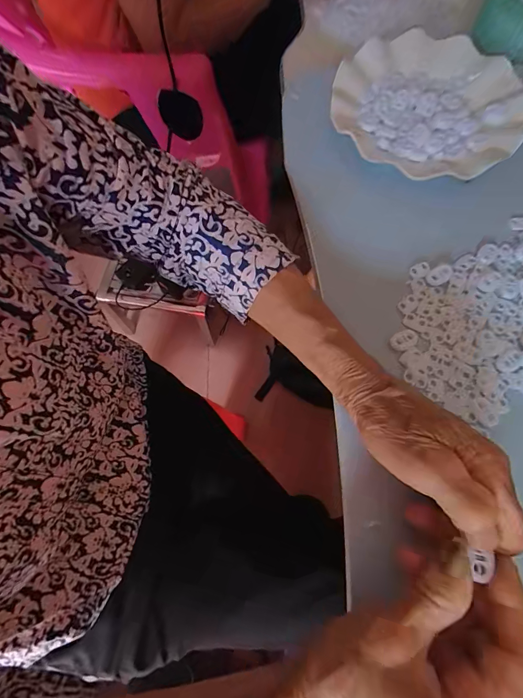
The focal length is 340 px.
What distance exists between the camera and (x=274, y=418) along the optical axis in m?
1.003

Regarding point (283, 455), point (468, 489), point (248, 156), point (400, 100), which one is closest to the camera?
point (468, 489)

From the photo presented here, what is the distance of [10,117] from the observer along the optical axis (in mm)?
166

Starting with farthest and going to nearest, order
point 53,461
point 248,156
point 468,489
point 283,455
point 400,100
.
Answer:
point 283,455 → point 248,156 → point 400,100 → point 53,461 → point 468,489

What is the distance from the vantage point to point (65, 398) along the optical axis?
249 mm

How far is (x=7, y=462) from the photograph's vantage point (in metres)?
0.202

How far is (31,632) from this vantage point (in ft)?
0.899

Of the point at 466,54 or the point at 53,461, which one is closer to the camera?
the point at 53,461

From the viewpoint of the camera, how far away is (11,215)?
18.3cm

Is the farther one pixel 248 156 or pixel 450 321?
pixel 248 156

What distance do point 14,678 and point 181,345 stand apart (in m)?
0.905

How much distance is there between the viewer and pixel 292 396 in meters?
0.987

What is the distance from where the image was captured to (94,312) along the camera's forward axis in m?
0.259

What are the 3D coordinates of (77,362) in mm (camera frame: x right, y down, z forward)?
(-146, 11, 266)

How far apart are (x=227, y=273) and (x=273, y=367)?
755mm

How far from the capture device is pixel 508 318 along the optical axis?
0.284 m

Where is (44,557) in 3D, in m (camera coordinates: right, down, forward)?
(-0.160, 0.154, 0.244)

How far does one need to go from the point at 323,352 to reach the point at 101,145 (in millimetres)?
189

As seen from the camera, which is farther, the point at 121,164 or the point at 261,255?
the point at 261,255

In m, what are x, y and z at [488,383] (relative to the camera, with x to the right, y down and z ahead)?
(0.172, 0.026, 0.259)

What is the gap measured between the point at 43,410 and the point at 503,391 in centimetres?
33.4

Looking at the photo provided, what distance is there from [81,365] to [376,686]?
0.884ft

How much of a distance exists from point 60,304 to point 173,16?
648mm
